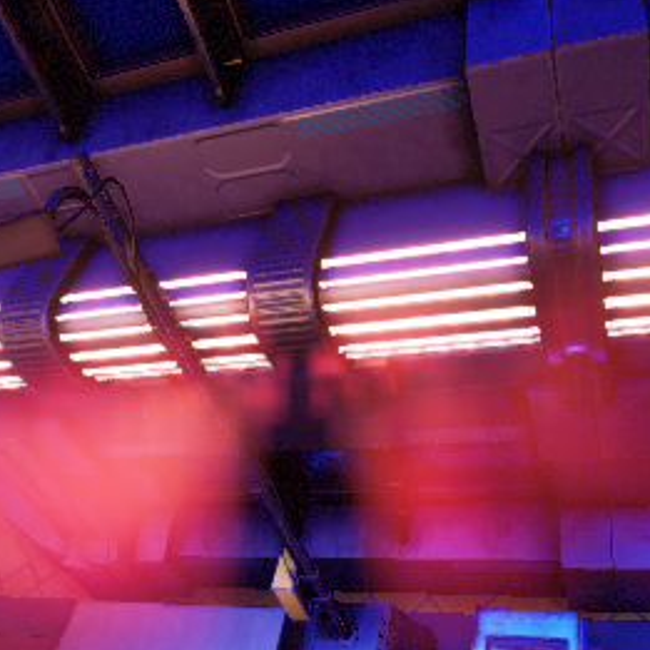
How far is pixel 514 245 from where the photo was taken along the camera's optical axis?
167 inches

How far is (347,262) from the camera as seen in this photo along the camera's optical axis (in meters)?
4.57

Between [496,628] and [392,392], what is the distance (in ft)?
7.14

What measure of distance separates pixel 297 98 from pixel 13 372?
2737mm

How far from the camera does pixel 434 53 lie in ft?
15.0

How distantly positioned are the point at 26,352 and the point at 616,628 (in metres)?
5.70

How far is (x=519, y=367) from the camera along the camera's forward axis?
5710 millimetres

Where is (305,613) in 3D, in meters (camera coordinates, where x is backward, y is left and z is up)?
(-6.32, 0.17, -2.36)

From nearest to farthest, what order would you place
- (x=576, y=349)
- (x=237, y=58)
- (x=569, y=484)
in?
(x=576, y=349) → (x=237, y=58) → (x=569, y=484)

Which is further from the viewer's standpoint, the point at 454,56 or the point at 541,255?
the point at 454,56

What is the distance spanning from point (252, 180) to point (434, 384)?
2.07m

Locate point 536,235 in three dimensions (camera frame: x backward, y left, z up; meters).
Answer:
(-3.97, -1.03, 0.42)

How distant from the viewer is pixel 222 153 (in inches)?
197

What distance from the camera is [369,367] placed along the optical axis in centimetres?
587

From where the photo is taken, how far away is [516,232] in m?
4.32

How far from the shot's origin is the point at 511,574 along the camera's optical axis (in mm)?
7520

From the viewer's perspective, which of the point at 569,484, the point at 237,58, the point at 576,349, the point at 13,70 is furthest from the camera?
the point at 569,484

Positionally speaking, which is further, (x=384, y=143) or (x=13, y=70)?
(x=13, y=70)

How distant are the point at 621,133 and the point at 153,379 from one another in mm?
3964

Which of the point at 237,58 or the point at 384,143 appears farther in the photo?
the point at 237,58

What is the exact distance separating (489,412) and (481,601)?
2.74 metres

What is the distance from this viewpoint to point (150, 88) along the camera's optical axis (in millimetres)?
5387

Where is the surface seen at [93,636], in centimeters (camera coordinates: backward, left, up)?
(-798, 241, -325)
